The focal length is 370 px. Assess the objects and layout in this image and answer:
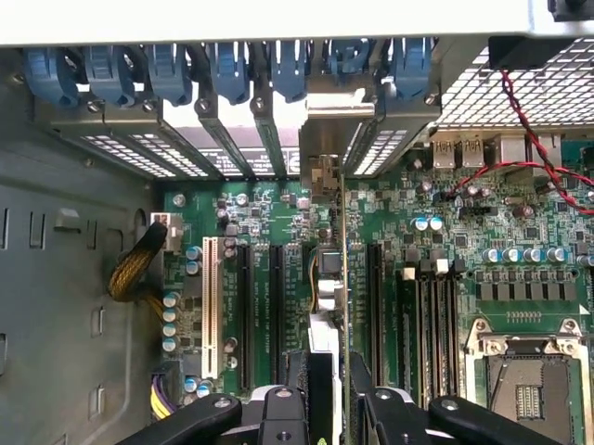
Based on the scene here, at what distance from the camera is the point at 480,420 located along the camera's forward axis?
0.091 m

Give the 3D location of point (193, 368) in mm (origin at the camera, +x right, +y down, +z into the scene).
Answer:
(-65, 90, 230)

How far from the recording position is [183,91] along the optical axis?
0.407 ft

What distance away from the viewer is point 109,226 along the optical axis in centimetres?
19.0

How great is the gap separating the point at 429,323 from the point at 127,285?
17.6 centimetres

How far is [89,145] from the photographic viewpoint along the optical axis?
0.515 ft

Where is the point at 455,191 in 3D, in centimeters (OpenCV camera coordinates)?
(9.4, -2.1, 21.5)

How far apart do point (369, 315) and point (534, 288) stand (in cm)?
10.3

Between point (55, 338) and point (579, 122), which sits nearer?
point (55, 338)

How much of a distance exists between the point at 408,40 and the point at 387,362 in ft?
0.614

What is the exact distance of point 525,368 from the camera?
22.7 centimetres

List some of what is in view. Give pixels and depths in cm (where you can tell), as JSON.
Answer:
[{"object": "gpu", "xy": [331, 279]}, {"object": "motherboard", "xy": [279, 211], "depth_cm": 24.1}]

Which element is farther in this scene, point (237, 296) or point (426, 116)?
point (237, 296)

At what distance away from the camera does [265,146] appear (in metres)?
0.170

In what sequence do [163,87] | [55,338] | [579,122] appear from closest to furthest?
[163,87]
[55,338]
[579,122]

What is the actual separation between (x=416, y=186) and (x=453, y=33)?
15.6 cm

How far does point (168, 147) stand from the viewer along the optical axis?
0.556 feet

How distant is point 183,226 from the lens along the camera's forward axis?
0.792 ft
